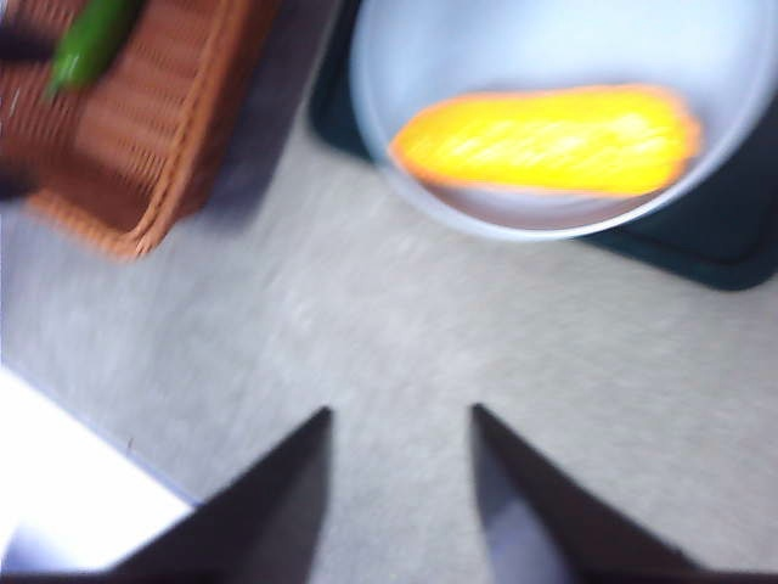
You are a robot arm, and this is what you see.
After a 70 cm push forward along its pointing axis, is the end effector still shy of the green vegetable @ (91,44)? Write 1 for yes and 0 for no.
0
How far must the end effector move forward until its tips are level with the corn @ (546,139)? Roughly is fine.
~15 cm
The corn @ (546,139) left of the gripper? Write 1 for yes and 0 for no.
0
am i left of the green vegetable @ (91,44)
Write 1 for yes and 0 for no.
0
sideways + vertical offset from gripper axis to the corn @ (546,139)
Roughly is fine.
right by 6 cm; up by 5 cm
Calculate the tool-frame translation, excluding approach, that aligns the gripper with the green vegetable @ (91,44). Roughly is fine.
left by 21 cm; up by 9 cm
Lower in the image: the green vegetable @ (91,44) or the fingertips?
the fingertips
